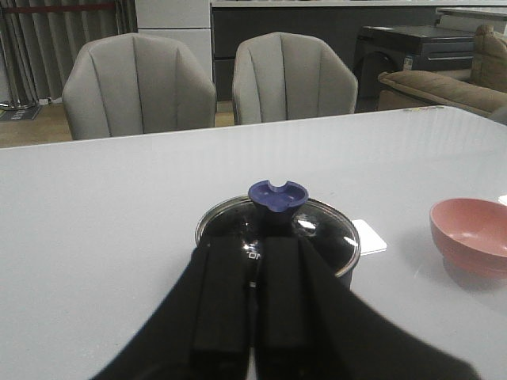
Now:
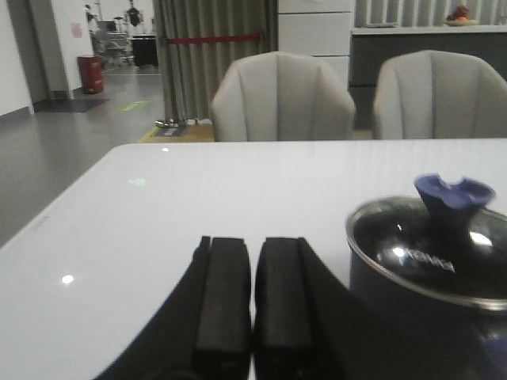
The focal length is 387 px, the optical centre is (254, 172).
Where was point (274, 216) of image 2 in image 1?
[138, 220]
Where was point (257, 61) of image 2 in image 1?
[110, 43]
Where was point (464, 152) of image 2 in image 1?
[307, 132]
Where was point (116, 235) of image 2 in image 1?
out of view
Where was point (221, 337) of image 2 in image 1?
on the gripper
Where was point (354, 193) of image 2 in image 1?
[214, 185]
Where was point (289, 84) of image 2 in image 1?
[148, 67]
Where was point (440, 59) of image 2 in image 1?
[288, 41]
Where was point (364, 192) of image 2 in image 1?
[223, 183]
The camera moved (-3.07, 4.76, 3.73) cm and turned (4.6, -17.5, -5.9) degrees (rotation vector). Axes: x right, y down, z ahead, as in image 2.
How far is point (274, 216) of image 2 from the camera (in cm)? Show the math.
Same point in image 1: (138, 220)
Lens distortion: small
With the camera's turn undone = (138, 220) rotated by (-4.6, 17.5, 5.9) degrees = (253, 243)
Disparity in y = 243 - 216 = 27 px
Pixels from centre = 243 - 172 = 71 px
Depth = (focal length · move down - pixels from centre · move ahead) / disparity = (387 · 4.76 - 71 · 3.73) / 27 = (1842.12 - 264.83) / 27 = 1577.29 / 27 = 58.4 cm
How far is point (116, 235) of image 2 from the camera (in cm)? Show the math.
Same point in image 1: out of view, so can't triangulate
Estimated depth ≈ 53.7 cm
